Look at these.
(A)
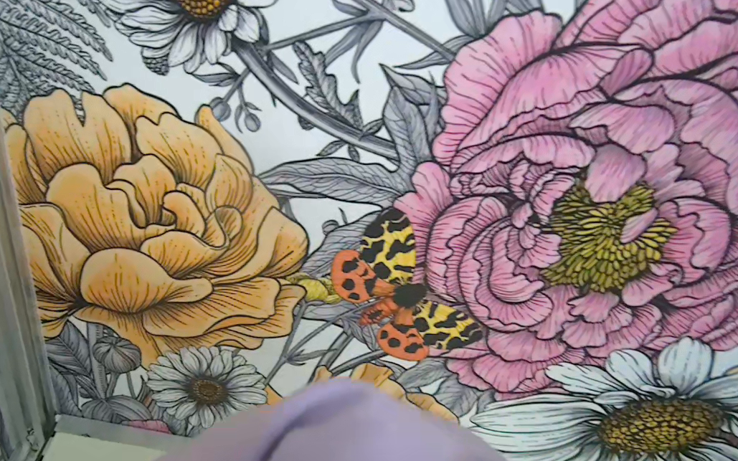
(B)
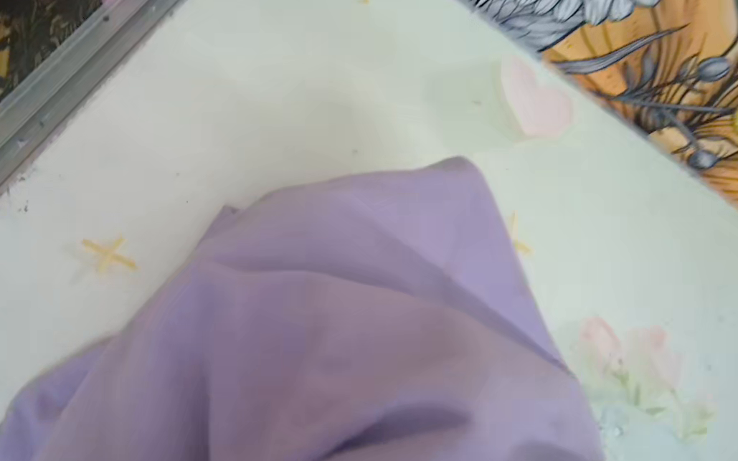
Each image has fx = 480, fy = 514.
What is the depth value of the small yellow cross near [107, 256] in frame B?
~17.9 cm

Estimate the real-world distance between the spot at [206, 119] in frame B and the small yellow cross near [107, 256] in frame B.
~7.8 cm

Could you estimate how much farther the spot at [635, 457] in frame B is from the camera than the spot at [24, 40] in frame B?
~3.5 cm

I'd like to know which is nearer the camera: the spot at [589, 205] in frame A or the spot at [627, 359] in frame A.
the spot at [589, 205] in frame A

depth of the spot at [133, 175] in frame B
~19.7 cm

